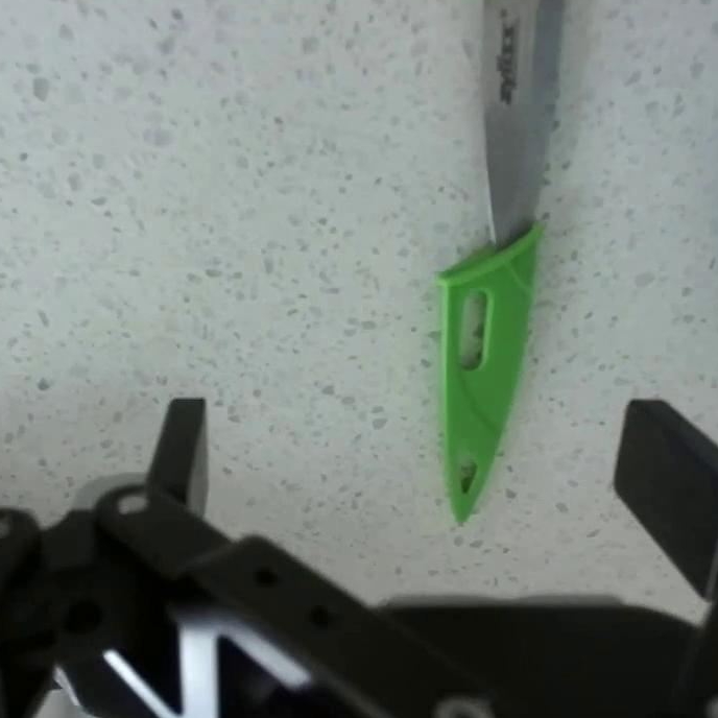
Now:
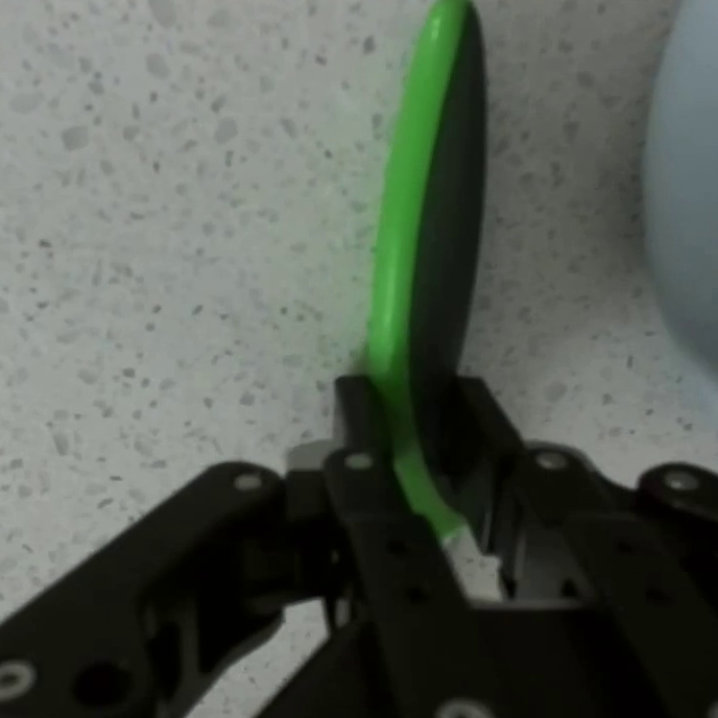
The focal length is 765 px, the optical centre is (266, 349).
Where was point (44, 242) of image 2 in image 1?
[278, 119]
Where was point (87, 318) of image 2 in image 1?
[299, 178]
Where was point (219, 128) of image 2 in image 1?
[414, 45]
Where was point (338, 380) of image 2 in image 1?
[473, 249]
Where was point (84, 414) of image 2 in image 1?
[287, 247]
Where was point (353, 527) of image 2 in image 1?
on the gripper
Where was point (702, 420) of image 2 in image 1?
out of view
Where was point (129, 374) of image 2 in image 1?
[323, 222]
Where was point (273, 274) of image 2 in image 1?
[438, 160]
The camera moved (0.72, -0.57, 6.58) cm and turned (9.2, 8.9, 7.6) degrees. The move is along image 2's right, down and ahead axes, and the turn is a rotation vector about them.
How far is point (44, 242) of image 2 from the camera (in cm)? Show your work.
Match in image 1: (278, 119)
Lens distortion: small
Without the rotation = (278, 119) rotated by (-9.2, -8.9, -7.6) degrees = (138, 254)
Parallax in x = 138 - 44 = 94 px
Pixels from centre = 138 - 266 = -128 px
Depth = (focal length * move right - pixels from centre * move ahead) / parallax = (765 * 0.72 - (-128) * 6.58) / 94 = (550.8 - (-842.24)) / 94 = 1393.04 / 94 = 14.8 cm
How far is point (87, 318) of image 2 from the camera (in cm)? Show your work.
Match in image 1: (299, 178)
Lens distortion: small
Without the rotation = (299, 178) rotated by (-9.2, -8.9, -7.6) degrees = (166, 308)
Parallax in x = 166 - 87 = 79 px
Pixels from centre = 166 - 266 = -100 px
Depth = (focal length * move right - pixels from centre * move ahead) / parallax = (765 * 0.72 - (-100) * 6.58) / 79 = (550.8 - (-658)) / 79 = 1208.8 / 79 = 15.3 cm
